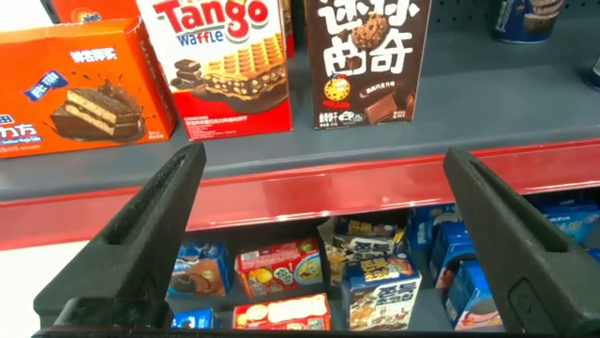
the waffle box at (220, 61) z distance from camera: 0.241 metres
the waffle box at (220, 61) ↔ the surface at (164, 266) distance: 0.192 metres
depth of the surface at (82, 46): 0.234 metres
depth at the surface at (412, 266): 0.466 metres
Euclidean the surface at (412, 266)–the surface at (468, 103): 0.266 metres
